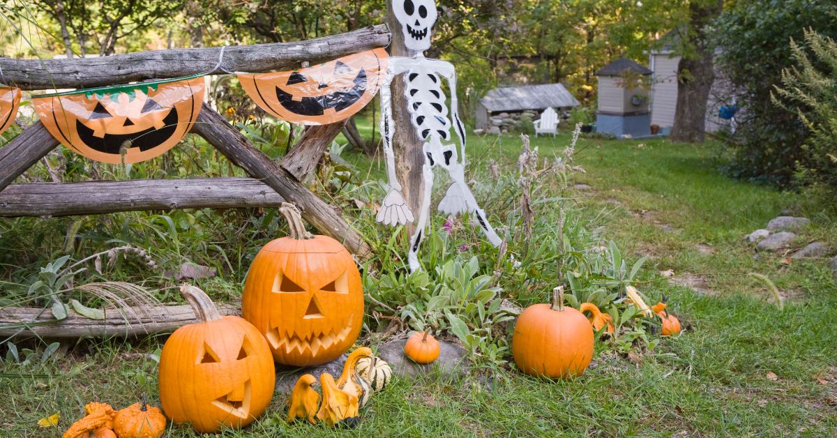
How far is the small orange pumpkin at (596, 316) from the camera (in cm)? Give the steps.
Edges: (580, 305), (614, 331)
Actual size ≈ 22.1 cm
Apparent size = √((614 - 580)² + (331 - 305)²) = 43 px
Focal length ≈ 630 px
Depth = focal length · actual size / apparent size = 630 · 22.1 / 43 = 323.8 cm
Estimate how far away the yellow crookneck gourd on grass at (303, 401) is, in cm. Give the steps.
Edges: (308, 373), (302, 419)
Actual size ≈ 18.1 cm
Apparent size = √((308 - 302)² + (419 - 373)²) = 46 px
Depth = focal length · actual size / apparent size = 630 · 18.1 / 46 = 247.9 cm
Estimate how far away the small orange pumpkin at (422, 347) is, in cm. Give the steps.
Edges: (403, 347), (440, 347)
Actual size ≈ 16.4 cm
Apparent size = 440 - 403 = 37 px
Depth = focal length · actual size / apparent size = 630 · 16.4 / 37 = 279.2 cm
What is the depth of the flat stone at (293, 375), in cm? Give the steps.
Edges: (275, 383), (343, 367)
Actual size ≈ 31.0 cm
Apparent size = √((343 - 275)² + (383 - 367)²) = 70 px
Depth = focal length · actual size / apparent size = 630 · 31.0 / 70 = 279.0 cm
